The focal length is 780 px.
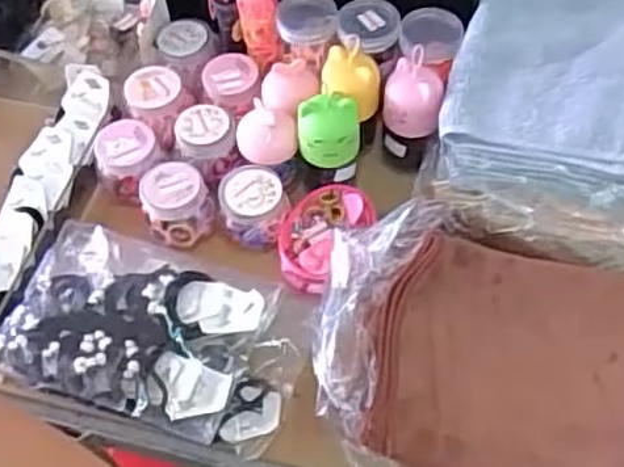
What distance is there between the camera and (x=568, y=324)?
61.3cm

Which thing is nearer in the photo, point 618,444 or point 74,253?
point 618,444

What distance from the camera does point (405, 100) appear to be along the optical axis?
658mm

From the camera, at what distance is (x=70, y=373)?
58.2 cm

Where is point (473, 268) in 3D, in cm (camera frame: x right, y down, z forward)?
(13.0, 2.8, 62.5)

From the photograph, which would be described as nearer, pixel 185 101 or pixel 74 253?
pixel 74 253

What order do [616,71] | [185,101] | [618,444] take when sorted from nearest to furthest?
[618,444] → [616,71] → [185,101]

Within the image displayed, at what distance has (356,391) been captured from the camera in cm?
56.3

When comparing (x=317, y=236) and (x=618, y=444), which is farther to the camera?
(x=317, y=236)

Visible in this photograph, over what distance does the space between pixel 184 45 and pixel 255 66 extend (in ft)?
0.26

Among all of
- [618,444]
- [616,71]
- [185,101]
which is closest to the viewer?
[618,444]

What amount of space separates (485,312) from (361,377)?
11.8 centimetres

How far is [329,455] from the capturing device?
23.66 inches

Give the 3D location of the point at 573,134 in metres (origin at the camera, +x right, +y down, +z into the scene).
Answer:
(0.208, -0.079, 0.614)

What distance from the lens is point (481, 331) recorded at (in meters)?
0.61

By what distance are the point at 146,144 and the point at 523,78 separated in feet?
1.08

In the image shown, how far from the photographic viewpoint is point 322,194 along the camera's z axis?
68.1cm

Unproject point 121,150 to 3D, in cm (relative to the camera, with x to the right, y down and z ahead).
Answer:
(-16.5, -7.2, 68.5)

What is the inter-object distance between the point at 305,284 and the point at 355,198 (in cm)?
8.6

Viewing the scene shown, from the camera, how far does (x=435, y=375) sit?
1.926ft

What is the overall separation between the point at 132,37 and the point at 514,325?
478 millimetres

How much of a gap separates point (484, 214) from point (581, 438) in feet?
0.61

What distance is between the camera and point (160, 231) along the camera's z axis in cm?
67.7
